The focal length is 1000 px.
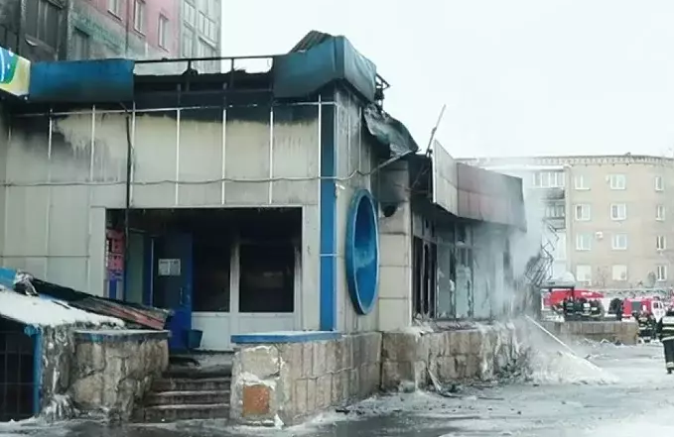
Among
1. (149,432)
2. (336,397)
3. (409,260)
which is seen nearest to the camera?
(149,432)

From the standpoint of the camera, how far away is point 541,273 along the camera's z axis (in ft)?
113

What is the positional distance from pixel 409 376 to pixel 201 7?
1078 inches

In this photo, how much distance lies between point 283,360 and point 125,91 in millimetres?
6574

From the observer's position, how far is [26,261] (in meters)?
18.3

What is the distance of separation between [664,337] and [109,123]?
15.7 metres

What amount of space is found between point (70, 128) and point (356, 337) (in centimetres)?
646

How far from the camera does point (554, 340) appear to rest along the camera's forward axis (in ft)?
95.7

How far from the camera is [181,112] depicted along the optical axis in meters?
18.0

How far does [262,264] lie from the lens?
19914mm

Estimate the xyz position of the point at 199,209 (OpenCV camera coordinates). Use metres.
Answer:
(-2.51, -0.17, 18.17)

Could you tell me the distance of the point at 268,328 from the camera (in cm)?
1967

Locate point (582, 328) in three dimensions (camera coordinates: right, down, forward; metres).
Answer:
(11.15, 4.99, 45.90)

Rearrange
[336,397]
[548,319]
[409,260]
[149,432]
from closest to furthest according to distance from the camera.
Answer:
[149,432] < [336,397] < [409,260] < [548,319]

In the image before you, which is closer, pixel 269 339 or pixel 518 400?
pixel 269 339

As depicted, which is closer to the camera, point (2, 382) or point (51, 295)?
point (2, 382)

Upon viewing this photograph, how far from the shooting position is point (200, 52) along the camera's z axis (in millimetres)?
42962

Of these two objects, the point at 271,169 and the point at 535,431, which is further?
the point at 271,169

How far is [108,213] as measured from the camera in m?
18.3

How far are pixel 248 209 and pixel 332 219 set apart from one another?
179cm

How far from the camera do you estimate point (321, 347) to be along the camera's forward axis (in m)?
15.4

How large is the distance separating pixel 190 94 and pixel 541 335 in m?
16.4

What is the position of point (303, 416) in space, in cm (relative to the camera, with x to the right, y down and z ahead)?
(-49, 284, 1448)
